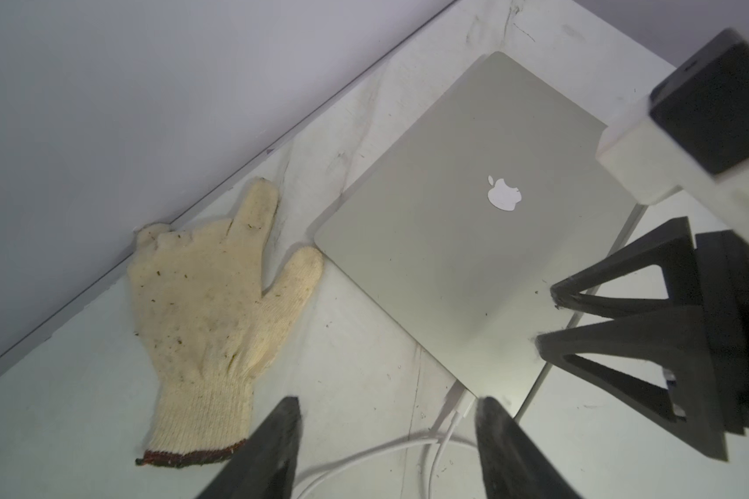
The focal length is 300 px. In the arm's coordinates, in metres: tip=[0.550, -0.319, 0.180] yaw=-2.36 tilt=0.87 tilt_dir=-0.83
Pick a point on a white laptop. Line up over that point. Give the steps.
White laptop: pixel (488, 205)
Spot straight below the gripper: (385, 394)
Error right in the image: about 0.099 m
Error up in the image: about 0.158 m
Image right, in the arm's axes = (cos(yaw), sin(yaw)) = (cos(-2.36), sin(-2.36)) = (-0.710, -0.704)
Image up, in the arm's axes = (-sin(yaw), cos(yaw)) = (0.704, -0.710)
Move = error right * image right + error up * image up = 0.099 * (-0.710, -0.704) + 0.158 * (0.704, -0.710) = (0.041, -0.182) m
New position = tip + move = (0.550, -0.319) + (0.041, -0.182) = (0.591, -0.501) m
Length of the move = sqrt(0.041^2 + (-0.182)^2) = 0.187 m
Lined up before the move (within 0.02 m)? 0.187 >= 0.02, so no
